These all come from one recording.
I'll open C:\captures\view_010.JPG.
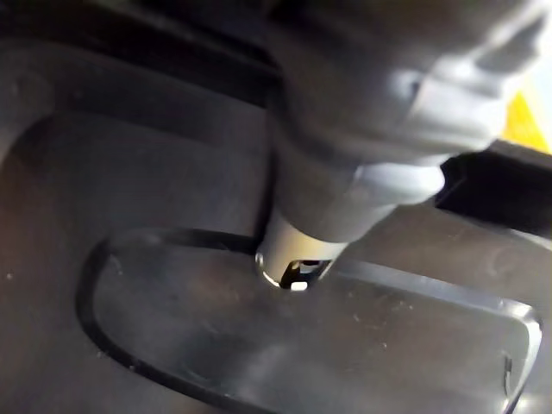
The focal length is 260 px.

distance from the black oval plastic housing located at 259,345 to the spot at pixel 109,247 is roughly 8 centimeters
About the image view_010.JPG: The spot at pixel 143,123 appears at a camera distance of 11 centimeters.
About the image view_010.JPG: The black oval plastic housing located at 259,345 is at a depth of 12 centimeters.
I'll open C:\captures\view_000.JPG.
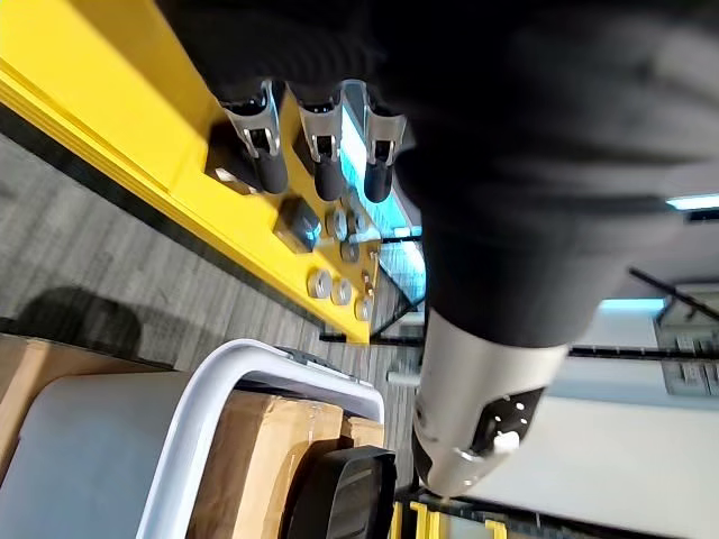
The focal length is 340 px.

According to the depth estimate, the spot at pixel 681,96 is 5 centimeters from the camera.
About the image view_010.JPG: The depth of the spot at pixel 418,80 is 4 centimeters.
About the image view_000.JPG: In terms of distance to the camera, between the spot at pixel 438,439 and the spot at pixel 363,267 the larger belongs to the spot at pixel 363,267.
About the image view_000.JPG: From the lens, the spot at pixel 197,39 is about 8 centimeters away.
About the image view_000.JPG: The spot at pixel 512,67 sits 5 centimeters from the camera.
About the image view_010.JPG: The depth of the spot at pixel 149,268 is 12 centimeters.
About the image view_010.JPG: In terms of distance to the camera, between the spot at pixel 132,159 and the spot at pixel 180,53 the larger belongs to the spot at pixel 132,159.
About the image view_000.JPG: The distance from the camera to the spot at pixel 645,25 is 4 centimeters.
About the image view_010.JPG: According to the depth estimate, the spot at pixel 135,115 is 10 centimeters from the camera.
